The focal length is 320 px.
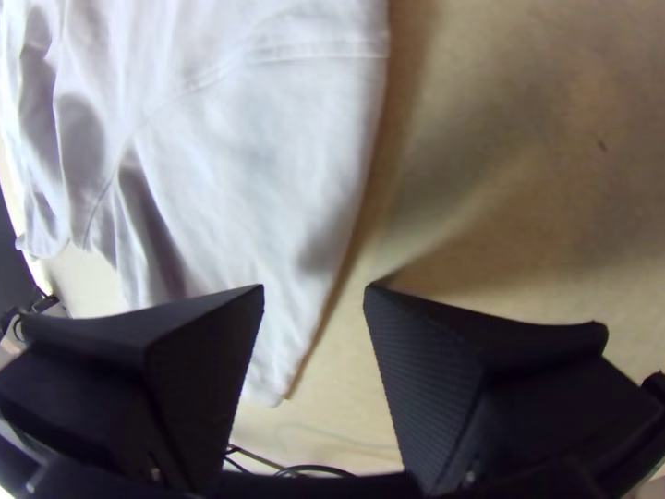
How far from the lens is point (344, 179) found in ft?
0.320

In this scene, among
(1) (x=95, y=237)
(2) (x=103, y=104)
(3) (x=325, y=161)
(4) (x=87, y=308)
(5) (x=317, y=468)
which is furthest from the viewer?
(4) (x=87, y=308)

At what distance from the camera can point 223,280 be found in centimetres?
14.6

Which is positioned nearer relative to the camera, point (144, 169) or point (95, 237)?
point (144, 169)

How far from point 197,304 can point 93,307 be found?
0.327m

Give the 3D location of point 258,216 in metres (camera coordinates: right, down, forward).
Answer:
(-0.028, -0.012, 0.119)

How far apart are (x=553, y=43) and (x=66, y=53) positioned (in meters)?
0.260

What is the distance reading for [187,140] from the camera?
11.6 centimetres

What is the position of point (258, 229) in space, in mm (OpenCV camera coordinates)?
(-29, -8, 122)

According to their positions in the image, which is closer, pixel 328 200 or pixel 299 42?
pixel 299 42

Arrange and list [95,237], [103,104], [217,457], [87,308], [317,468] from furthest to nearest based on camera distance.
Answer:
1. [87,308]
2. [317,468]
3. [95,237]
4. [103,104]
5. [217,457]

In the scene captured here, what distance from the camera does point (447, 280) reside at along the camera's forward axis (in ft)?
0.337

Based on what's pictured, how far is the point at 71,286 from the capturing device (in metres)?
0.305

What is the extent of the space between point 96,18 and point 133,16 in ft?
0.142

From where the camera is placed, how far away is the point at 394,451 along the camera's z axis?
16.9 cm

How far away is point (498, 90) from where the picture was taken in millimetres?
69

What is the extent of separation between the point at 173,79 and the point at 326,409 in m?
0.187

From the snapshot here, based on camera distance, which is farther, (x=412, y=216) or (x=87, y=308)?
(x=87, y=308)

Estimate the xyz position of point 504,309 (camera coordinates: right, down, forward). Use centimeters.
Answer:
(6.0, 2.2, 9.9)

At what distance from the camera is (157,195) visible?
5.45 inches

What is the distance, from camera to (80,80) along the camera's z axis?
128mm

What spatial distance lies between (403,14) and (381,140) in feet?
0.127

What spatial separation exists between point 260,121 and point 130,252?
0.128m
